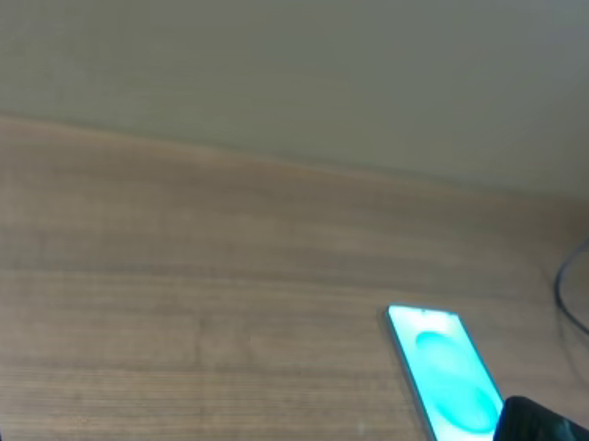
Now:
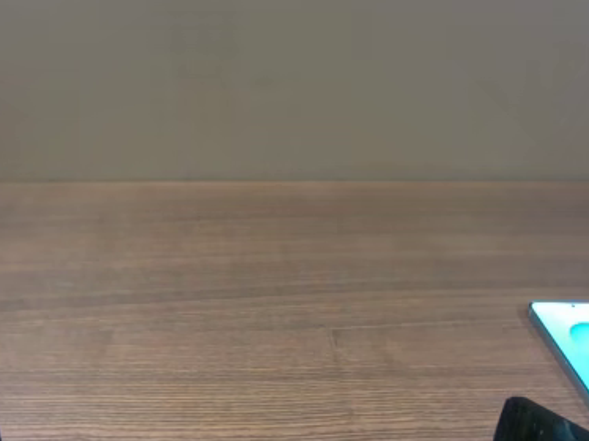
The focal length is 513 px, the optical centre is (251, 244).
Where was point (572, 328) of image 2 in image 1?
[418, 335]
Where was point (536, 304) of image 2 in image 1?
[392, 308]
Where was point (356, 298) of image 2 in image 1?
[227, 285]
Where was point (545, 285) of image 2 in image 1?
[400, 289]
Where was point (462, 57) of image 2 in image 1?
[366, 49]
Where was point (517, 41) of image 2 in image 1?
[419, 44]
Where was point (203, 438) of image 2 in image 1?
[46, 433]
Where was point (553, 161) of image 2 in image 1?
[431, 163]
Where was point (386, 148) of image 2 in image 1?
[281, 126]
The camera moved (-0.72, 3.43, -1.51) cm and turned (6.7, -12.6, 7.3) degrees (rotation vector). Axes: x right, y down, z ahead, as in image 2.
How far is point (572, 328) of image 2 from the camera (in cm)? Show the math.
In image 1: (418, 335)
Lens distortion: small
Without the rotation = (418, 335) rotated by (-6.7, 12.6, -7.3) degrees = (578, 379)
Shift in y = 379 - 328 = 51 px
Pixels from centre = 379 - 244 = 135 px
Depth = (focal length * move down - pixels from centre * move ahead) / shift = (513 * 3.43 - 135 * (-1.51)) / 51 = (1759.59 - (-203.85)) / 51 = 1963.44 / 51 = 38.5 cm
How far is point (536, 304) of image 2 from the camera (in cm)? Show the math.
In image 1: (392, 308)
Lens distortion: small
Without the rotation = (392, 308) rotated by (-6.7, 12.6, -7.3) degrees = (540, 351)
Shift in y = 351 - 304 = 47 px
Pixels from centre = 351 - 244 = 107 px
Depth = (focal length * move down - pixels from centre * move ahead) / shift = (513 * 3.43 - 107 * (-1.51)) / 47 = (1759.59 - (-161.57)) / 47 = 1921.16 / 47 = 40.9 cm
